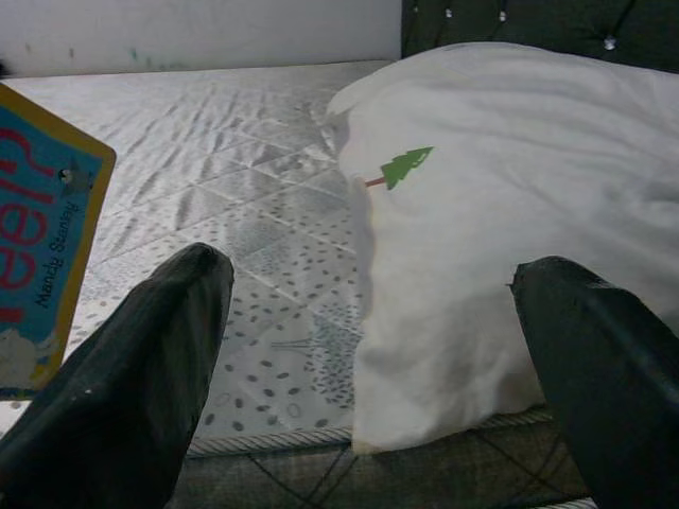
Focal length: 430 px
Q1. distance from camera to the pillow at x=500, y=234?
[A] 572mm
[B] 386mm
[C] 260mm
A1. C

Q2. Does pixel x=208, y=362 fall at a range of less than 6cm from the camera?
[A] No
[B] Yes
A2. A

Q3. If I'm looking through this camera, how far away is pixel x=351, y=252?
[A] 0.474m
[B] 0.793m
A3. A

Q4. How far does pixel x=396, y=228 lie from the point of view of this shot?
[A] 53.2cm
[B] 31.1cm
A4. B

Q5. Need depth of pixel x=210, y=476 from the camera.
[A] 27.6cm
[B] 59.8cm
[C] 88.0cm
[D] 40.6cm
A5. A

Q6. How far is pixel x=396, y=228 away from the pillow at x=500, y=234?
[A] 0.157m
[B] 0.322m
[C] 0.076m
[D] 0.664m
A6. C

